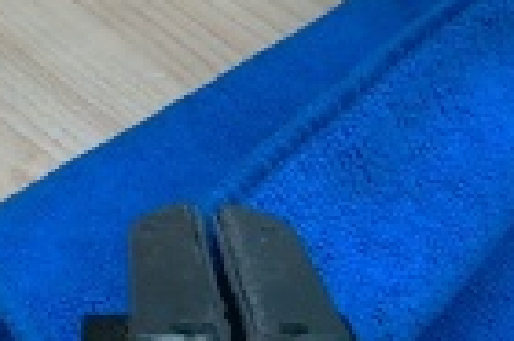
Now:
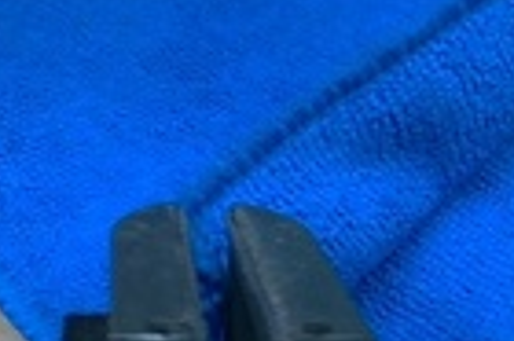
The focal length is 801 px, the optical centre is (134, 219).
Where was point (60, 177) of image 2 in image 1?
out of view
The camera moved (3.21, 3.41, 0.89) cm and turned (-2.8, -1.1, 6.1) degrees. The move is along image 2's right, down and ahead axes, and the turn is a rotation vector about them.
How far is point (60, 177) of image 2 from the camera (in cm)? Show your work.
Same point in image 1: out of view, so can't triangulate
Depth: about 15.6 cm
